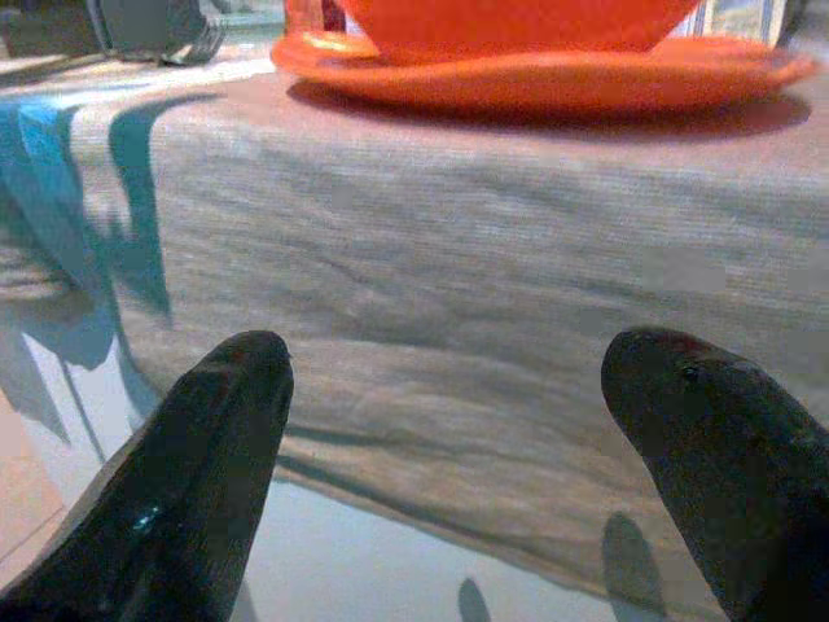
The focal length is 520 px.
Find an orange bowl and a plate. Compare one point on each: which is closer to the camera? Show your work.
Orange bowl: pixel (412, 31), depth ≈ 19.8 cm
Plate: pixel (694, 71), depth ≈ 13.2 cm
Depths: 13.2 < 19.8
Closer to the camera: plate
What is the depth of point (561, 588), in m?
0.236
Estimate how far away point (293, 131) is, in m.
0.165
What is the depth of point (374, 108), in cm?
18.4
